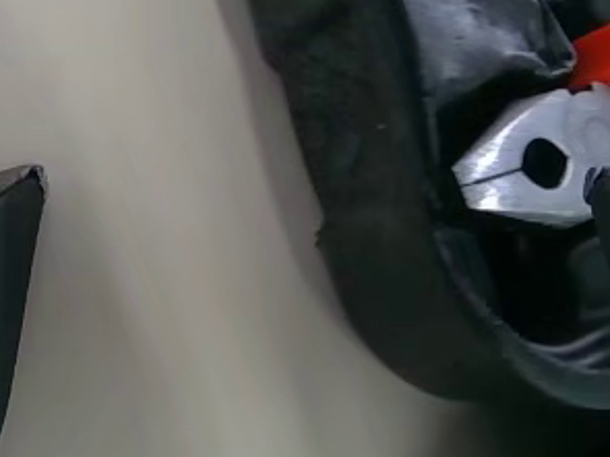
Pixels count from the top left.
Could you tell me how far apart the point at (439, 321) and the point at (360, 437) really are, in mm? -> 22
Looking at this photo, what's the depth of the point at (364, 400), in mm? -> 121
From where this photo was taken, how far away is the point at (360, 437), in mm? -> 119
